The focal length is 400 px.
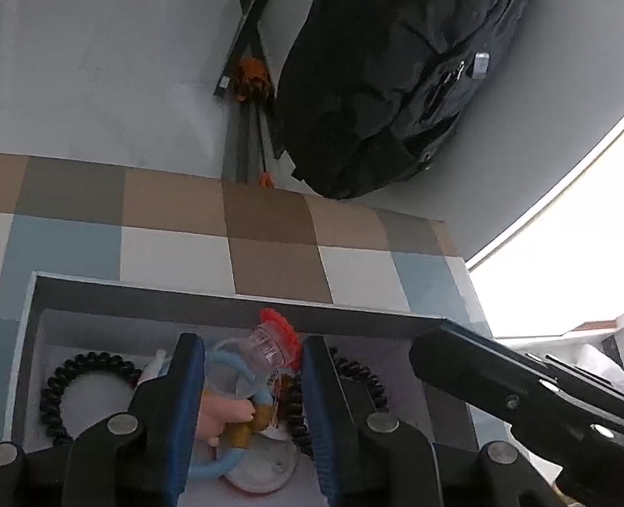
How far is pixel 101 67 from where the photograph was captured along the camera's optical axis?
0.901m

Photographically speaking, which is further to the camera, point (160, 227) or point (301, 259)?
point (301, 259)

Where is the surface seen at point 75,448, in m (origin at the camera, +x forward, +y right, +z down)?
(0.063, -0.045, 0.039)

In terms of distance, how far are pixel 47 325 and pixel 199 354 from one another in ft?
0.254

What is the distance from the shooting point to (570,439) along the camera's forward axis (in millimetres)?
82

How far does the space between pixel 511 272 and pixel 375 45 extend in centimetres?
34.9

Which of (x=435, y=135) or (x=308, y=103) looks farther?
(x=308, y=103)

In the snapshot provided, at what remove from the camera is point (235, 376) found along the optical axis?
167mm

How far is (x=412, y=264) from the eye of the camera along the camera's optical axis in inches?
12.13

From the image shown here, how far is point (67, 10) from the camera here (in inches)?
39.02

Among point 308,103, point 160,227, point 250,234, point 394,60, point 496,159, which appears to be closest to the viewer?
point 160,227

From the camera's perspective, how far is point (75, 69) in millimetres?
852

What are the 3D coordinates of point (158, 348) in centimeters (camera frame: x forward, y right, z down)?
(16.1, -6.5, 4.2)

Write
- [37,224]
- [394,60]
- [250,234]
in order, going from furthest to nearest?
[394,60] → [250,234] → [37,224]

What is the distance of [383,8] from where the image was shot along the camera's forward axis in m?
0.374

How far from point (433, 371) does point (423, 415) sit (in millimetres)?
75

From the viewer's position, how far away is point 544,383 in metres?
0.105

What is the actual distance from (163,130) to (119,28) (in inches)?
21.31

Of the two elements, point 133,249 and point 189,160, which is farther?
point 189,160

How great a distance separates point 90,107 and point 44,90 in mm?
139

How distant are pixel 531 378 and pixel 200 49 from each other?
1.347 m

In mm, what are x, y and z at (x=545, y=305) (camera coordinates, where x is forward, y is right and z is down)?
(729, 489, 105)

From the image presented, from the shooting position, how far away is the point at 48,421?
5.02 inches
